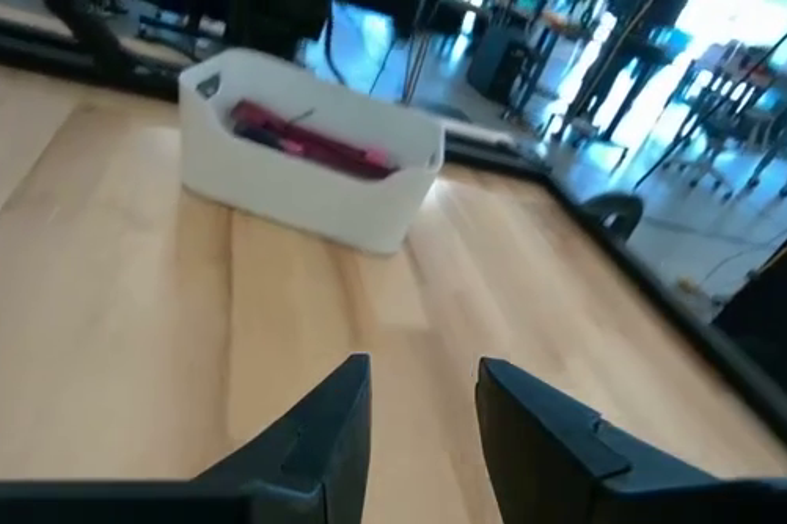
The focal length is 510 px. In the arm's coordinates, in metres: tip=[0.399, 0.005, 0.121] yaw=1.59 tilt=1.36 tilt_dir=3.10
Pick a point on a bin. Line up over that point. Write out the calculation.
Bin: pixel (310, 145)
Spot straight below the gripper: below the picture
Offset right in the picture ≈ -0.054 m
Offset up in the picture ≈ 0.369 m
Picture right, in the arm's axes = (cos(yaw), sin(yaw)) = (cos(1.59), sin(1.59)) = (-0.019, 1.000)
Picture up, in the arm's axes = (-sin(yaw), cos(yaw)) = (-1.000, -0.019)
Move = offset right × picture right + offset up × picture up = -0.054 × (-0.019, 1.000) + 0.369 × (-1.000, -0.019) = (-0.368, -0.061) m
Target = tip + move = (0.399, 0.005) + (-0.368, -0.061) = (0.031, -0.056) m
Distance to move = √((-0.368)² + (-0.061)²) = 0.373 m
Already lined up (within 0.02 m)? 0.373 ≥ 0.02, so no
